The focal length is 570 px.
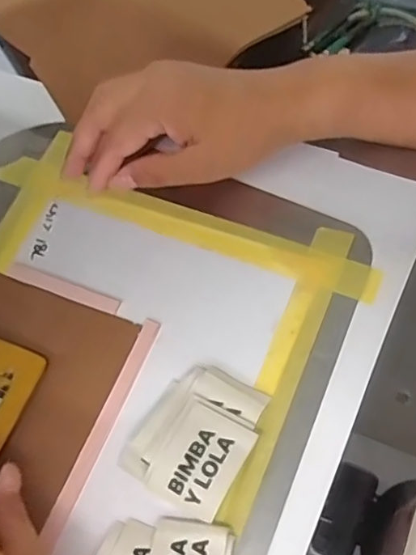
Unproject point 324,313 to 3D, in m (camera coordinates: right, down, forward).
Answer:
(0.072, 0.022, 0.343)

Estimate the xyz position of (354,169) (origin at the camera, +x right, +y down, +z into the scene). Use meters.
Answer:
(0.099, -0.073, 0.382)

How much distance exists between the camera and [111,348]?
0.365 metres

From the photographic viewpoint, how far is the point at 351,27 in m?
0.430

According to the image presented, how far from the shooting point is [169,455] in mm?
316

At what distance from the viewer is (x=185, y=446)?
1.032ft

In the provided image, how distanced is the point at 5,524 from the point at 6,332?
0.125m

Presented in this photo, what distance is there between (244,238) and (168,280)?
0.056 meters

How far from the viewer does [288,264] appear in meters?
0.359

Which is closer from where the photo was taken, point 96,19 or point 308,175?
point 308,175

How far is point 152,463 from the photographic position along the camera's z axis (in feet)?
1.053

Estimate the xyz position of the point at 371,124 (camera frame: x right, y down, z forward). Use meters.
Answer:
(0.100, -0.094, 0.345)

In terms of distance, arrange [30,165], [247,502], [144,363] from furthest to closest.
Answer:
[30,165], [144,363], [247,502]

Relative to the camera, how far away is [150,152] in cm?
36.0

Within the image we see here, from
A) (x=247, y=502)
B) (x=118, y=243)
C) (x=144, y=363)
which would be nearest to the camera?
(x=247, y=502)

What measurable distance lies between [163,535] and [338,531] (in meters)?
0.358

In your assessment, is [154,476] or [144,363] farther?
[144,363]

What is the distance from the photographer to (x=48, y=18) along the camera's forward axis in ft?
1.493

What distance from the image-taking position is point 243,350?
0.346 meters

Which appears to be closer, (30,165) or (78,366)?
(78,366)

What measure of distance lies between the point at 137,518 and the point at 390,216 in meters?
0.237

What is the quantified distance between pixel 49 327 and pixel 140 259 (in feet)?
0.235

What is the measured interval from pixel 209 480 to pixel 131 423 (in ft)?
0.204
